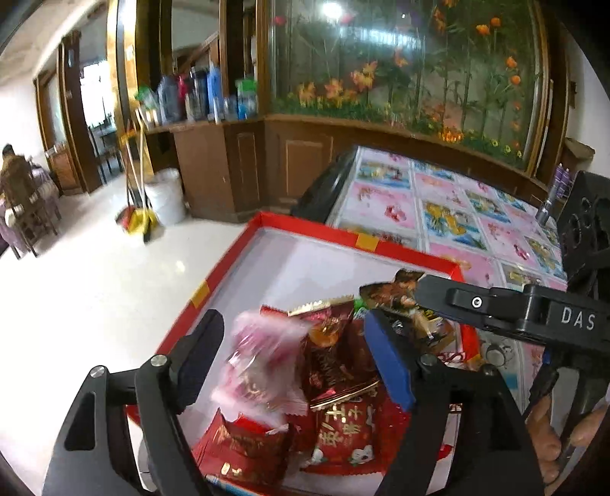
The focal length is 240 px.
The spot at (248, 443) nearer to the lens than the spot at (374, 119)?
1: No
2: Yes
2: Yes
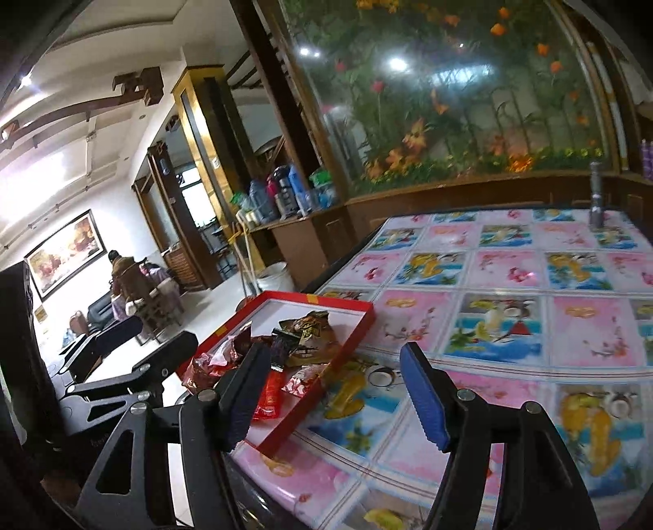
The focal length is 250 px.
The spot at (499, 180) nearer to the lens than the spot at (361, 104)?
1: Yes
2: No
1: Yes
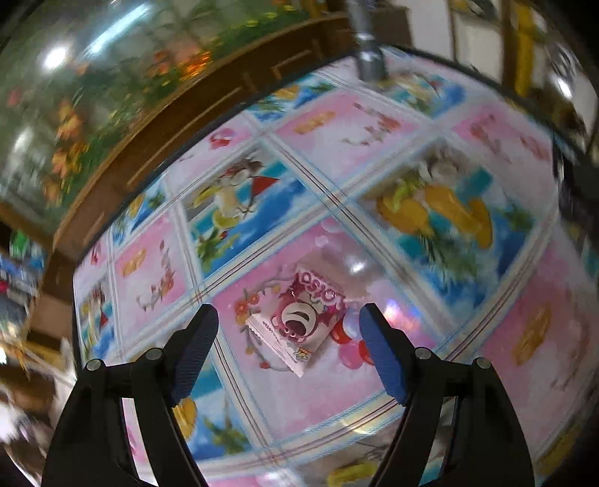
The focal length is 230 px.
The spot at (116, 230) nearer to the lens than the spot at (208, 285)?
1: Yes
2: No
2: No
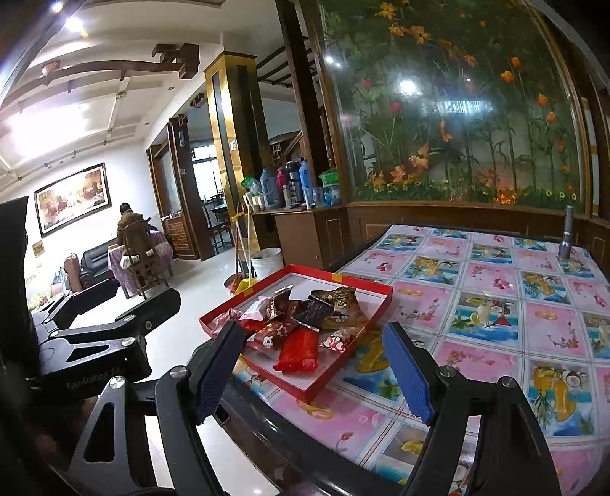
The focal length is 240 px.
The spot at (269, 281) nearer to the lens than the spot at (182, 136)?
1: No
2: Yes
2: Yes
